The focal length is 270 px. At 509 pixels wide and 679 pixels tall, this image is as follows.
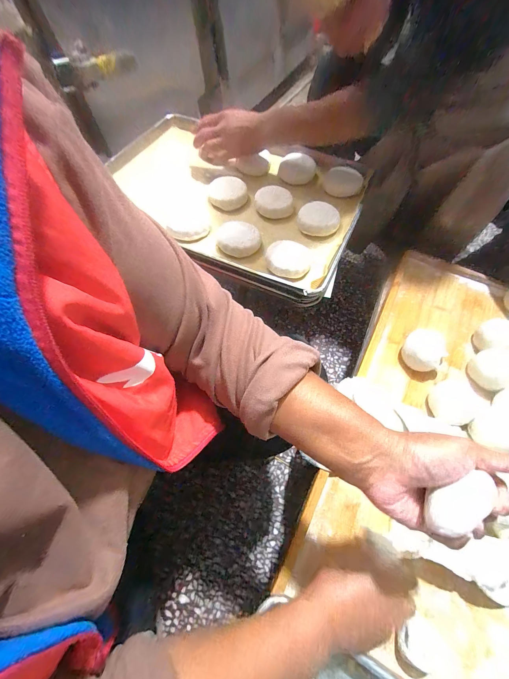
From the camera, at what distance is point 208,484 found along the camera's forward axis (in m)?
0.633

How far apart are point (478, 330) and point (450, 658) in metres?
0.480

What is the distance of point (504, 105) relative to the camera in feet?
1.613

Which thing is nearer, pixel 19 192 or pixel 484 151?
pixel 19 192

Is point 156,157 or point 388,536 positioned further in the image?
point 156,157

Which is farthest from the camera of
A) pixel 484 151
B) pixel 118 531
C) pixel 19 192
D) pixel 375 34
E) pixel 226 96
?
pixel 226 96

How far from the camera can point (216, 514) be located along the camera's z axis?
1.990 ft

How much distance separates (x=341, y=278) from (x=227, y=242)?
52.2cm

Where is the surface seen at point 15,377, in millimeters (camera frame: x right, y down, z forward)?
(-109, 17, 122)

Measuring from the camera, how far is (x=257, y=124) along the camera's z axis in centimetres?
55.2

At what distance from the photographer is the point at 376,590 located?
27.1cm

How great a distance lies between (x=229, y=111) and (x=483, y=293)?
65.3 cm

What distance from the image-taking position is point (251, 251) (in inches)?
20.00

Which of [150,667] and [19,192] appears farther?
[150,667]

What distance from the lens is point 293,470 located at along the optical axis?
25.13 inches

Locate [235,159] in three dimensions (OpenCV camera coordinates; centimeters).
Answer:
(-4.3, -41.2, 61.6)

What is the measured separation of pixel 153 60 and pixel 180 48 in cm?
8.5

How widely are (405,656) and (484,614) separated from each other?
0.402 feet

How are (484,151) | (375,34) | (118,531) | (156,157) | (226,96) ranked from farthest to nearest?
(226,96) > (156,157) > (484,151) > (375,34) > (118,531)

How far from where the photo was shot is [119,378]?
0.185 meters

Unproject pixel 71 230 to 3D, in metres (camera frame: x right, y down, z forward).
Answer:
(-0.091, -0.054, 0.134)

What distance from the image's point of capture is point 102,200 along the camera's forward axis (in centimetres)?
15.4

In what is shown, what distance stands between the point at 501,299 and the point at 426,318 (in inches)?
6.34
